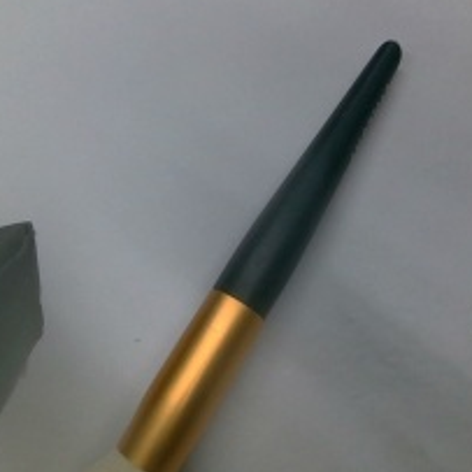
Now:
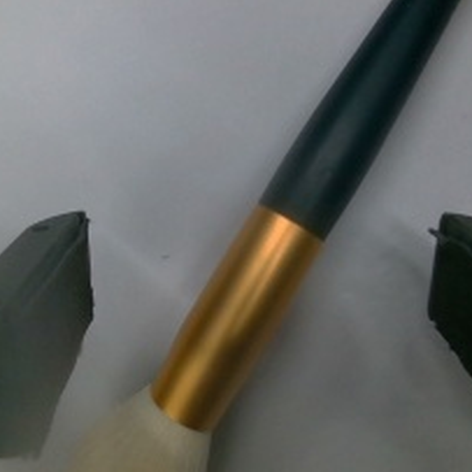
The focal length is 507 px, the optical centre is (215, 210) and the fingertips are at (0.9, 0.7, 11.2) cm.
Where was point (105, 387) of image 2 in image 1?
[77, 459]
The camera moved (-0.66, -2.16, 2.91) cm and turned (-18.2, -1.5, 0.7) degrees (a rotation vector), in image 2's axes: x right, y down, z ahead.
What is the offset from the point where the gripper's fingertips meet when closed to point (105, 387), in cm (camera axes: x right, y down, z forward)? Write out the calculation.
In image 1: (77, 459)
Lens distortion: small
Without the rotation = (77, 459) rotated by (18.2, 1.5, -0.7) degrees = (105, 281)
Parallax in y = 281 - 387 = -106 px
Pixels from centre = 281 - 210 = 71 px
Depth = (focal length · move down - pixels from centre · move ahead) / parallax = (507 · (-2.16) - 71 · 2.91) / (-106) = (-1095.12 - 206.61) / (-106) = -1301.73 / (-106) = 12.3 cm
Right of the camera = (x - centre x) · depth / focal length = (105 - 215) · 12.3 / 507 = -2.7 cm
Down from the camera = (y - centre y) · depth / focal length = (387 - 210) · 12.3 / 507 = 4.3 cm
From the fingertips = (right, down, depth) - fingertips = (-2.7, 4.3, 12.3) - (0.9, 0.7, 11.2) = (-3.6, 3.6, 1.1) cm
Between the fingers? no
